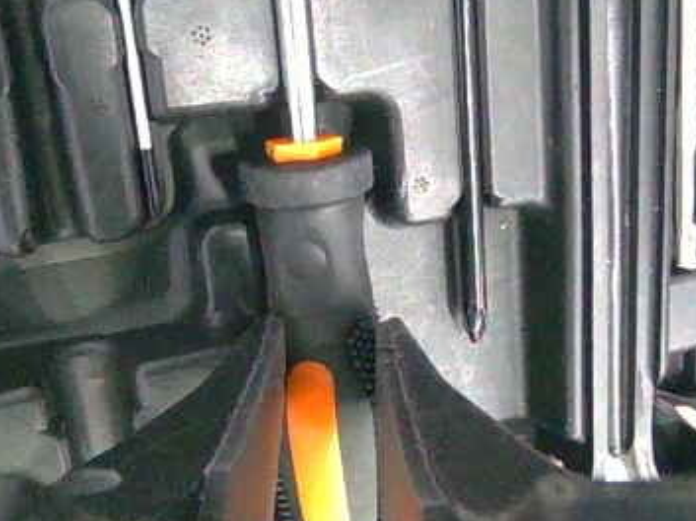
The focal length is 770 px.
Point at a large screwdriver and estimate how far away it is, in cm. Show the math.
Location: (308, 188)
Opposite edges: (241, 174), (371, 170)
Size in pixels = sqrt((371 - 241)^2 + (174 - 170)^2) = 130 px
Actual size ≈ 2.3 cm
Distance from the camera = focal length * actual size / size in pixels = 770 * 2.3 / 130 = 13.6 cm
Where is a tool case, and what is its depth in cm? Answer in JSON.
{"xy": [32, 362], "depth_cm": 13.4}
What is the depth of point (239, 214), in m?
0.138
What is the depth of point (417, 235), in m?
0.152
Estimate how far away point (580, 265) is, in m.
0.160
